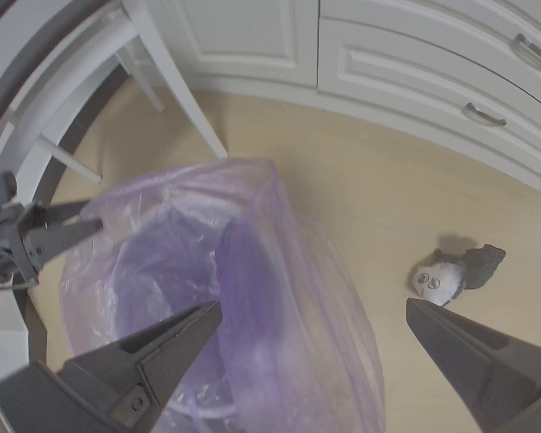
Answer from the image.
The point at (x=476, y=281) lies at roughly 9.6 in from the camera.
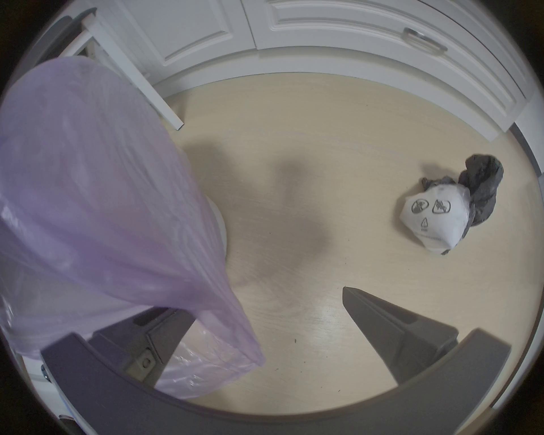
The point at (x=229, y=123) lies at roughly 11.4 in from the camera.
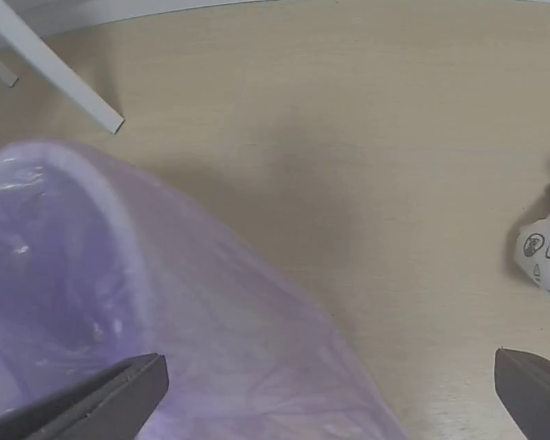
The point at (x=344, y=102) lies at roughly 16.2 in from the camera.
